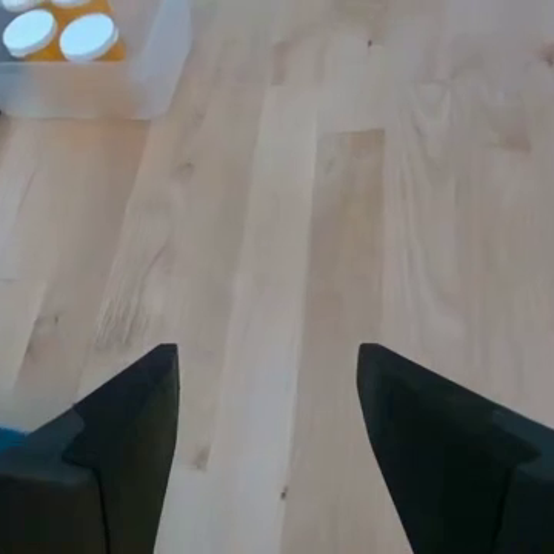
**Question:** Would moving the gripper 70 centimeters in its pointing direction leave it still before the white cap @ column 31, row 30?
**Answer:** no

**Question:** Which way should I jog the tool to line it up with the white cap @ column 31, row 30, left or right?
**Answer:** left

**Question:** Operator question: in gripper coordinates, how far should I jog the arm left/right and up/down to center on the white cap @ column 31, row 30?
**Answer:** left 16.6 centimeters, then up 10.9 centimeters

